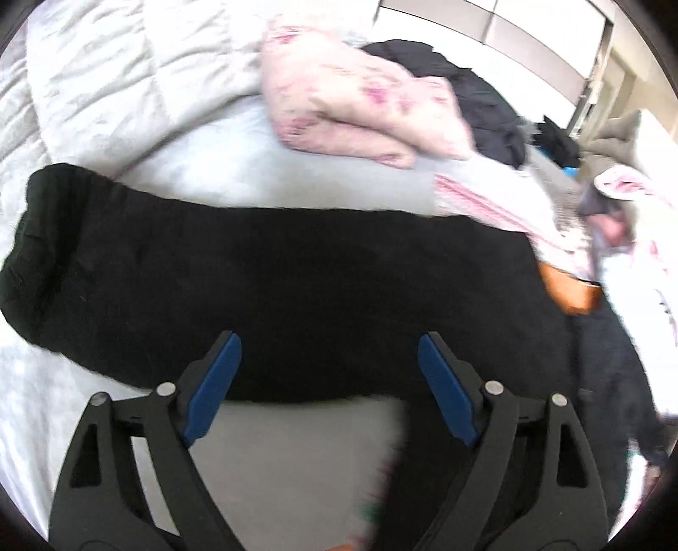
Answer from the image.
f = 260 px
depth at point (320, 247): 213 mm
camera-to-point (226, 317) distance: 169 mm
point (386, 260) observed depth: 218 mm
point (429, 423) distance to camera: 151 mm
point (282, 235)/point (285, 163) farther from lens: point (285, 163)
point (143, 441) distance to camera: 112 mm
